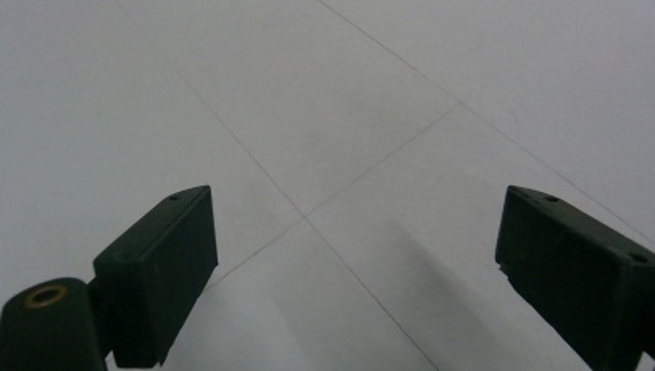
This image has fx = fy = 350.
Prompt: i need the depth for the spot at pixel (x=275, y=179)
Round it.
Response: Its depth is about 15 cm.

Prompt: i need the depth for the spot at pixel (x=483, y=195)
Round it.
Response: About 14 cm.

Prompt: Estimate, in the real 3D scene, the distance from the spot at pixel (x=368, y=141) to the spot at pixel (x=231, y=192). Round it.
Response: roughly 6 cm

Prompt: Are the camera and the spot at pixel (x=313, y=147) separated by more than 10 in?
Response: No

